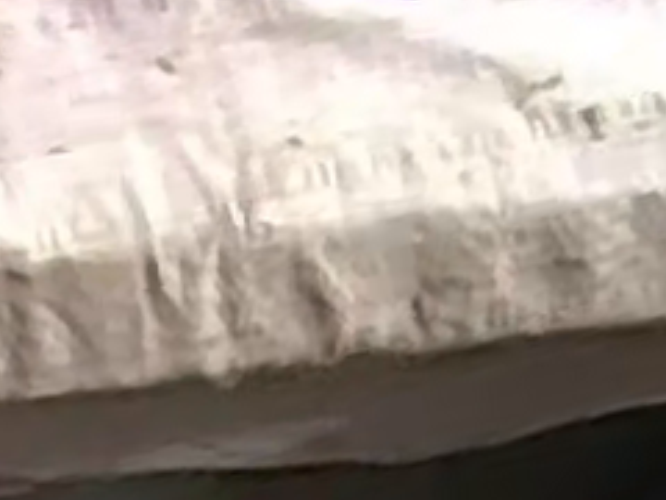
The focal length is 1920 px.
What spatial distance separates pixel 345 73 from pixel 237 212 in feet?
0.125

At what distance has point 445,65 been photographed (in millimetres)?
408

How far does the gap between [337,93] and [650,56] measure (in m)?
0.070

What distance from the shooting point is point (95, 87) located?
39.6 cm

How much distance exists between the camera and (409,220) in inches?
16.03

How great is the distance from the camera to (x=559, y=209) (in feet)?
1.358

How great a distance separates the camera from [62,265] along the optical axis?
1.275 ft

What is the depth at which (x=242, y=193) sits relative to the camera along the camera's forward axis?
1.289 feet

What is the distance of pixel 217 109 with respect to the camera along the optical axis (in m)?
0.397

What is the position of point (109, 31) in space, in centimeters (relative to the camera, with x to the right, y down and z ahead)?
(-4.7, -4.6, 40.1)

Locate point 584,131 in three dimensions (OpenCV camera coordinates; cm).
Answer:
(5.3, -2.5, 41.2)

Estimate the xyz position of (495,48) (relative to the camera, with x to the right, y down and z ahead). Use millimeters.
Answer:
(35, -43, 411)

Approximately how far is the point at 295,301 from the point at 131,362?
0.037m

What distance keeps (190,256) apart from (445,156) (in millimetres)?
58

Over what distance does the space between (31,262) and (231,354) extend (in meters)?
0.051

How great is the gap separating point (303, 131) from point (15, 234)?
64 mm

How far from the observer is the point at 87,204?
1.276 feet

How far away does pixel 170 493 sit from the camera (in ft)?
2.281
